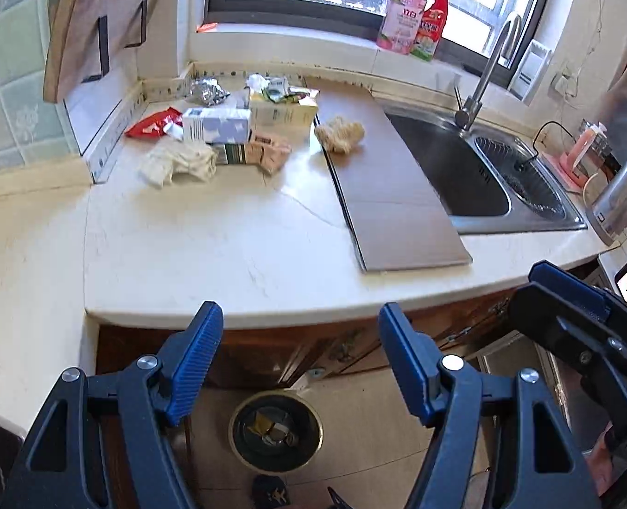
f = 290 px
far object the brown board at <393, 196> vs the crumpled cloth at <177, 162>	the brown board
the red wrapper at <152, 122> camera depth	37.8 cm
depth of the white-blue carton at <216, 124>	30.6 cm
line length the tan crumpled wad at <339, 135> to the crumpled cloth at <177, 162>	24.4 cm
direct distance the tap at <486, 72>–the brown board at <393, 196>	52.1 cm
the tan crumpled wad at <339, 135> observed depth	41.3 cm
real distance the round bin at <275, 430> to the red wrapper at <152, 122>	92.6 cm
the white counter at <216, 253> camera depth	29.0 cm
